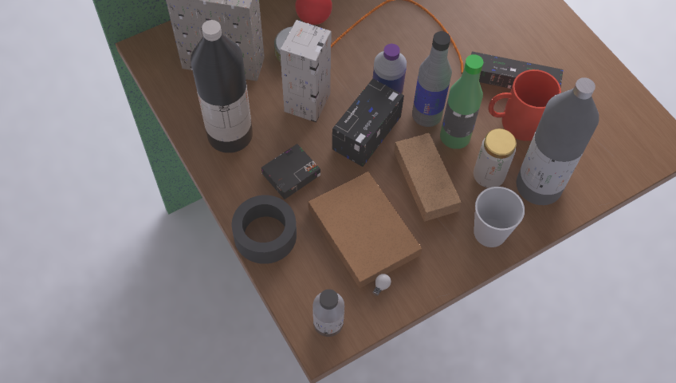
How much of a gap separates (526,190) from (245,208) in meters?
0.52

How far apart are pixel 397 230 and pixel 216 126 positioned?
37.8cm

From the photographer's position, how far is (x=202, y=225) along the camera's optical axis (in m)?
2.36

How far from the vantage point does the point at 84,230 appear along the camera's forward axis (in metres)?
2.35

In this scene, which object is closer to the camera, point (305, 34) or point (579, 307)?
point (305, 34)

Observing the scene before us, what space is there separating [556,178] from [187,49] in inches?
29.18

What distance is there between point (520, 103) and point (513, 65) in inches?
6.16

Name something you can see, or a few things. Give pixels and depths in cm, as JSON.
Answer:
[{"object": "jar", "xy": [494, 158], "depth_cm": 146.1}]

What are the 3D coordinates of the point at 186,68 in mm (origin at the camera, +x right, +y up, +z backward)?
(-305, 249, -1669)

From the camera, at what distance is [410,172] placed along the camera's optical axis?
4.994 ft

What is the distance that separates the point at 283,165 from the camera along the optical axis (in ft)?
5.04

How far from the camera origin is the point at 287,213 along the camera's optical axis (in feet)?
4.80

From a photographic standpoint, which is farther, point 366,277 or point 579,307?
point 579,307

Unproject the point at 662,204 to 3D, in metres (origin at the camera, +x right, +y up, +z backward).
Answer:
(0.950, -0.039, -2.421)

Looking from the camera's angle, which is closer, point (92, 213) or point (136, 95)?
point (136, 95)

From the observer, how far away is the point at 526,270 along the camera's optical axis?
231.0cm

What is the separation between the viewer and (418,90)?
1.54 meters

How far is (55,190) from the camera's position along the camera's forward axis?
7.907ft
